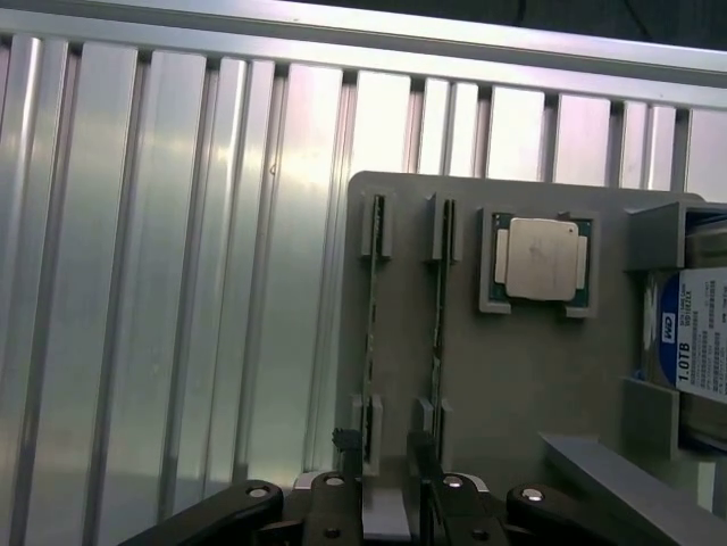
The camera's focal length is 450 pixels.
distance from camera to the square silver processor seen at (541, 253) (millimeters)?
Roughly 236 mm.
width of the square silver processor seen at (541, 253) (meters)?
roughly 0.048 m
